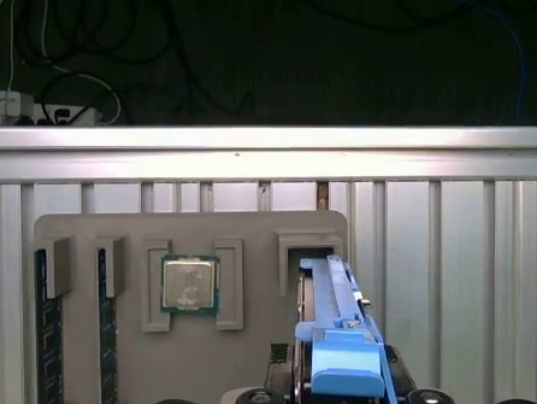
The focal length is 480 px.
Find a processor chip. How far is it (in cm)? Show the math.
Location: (190, 276)
Edges: (161, 284), (217, 284)
Apparent span = 217 - 161 = 56 px
Real span ≈ 3.5 cm
Depth = focal length * real span / apparent span = 480 * 3.5 / 56 = 30.0 cm
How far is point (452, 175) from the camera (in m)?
0.338
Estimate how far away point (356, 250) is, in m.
0.334
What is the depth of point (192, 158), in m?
0.325
